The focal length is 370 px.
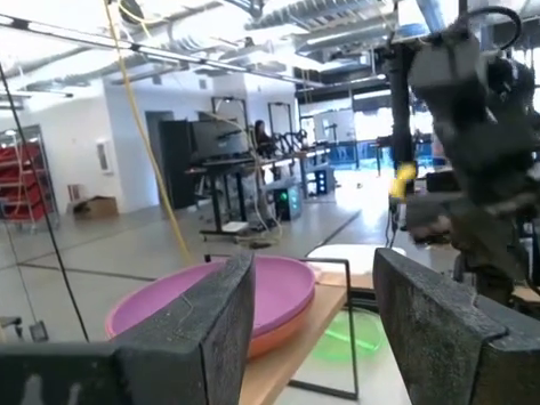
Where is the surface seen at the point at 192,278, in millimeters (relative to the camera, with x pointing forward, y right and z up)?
(407, -85, -84)

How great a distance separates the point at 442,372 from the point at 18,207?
274.79 inches

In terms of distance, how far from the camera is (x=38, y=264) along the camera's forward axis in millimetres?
4130

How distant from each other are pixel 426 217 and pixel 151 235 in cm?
471.7

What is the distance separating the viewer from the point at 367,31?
4498 mm

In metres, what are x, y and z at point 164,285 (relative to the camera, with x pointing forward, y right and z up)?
(0.390, -0.110, -0.087)

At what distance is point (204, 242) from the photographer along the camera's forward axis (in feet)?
13.725

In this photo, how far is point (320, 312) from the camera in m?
0.374

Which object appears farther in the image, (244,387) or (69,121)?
(69,121)

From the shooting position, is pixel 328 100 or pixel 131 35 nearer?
pixel 131 35

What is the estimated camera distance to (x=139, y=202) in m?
6.122

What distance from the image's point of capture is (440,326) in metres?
0.067

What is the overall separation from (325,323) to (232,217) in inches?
171.09

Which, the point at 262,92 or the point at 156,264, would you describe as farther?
the point at 262,92

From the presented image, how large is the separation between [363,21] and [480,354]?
5.067m

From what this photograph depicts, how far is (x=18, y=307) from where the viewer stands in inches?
118.89

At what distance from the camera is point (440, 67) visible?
32.9 centimetres

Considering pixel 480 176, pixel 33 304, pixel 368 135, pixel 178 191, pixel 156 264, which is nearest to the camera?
pixel 480 176

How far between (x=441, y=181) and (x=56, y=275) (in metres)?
3.881

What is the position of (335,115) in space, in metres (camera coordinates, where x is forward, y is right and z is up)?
(5.215, 0.925, 1.230)

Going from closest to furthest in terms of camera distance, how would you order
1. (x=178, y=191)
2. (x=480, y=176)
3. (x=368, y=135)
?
(x=480, y=176) < (x=178, y=191) < (x=368, y=135)

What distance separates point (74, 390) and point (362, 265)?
4.928 feet

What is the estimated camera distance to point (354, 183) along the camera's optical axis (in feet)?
17.844
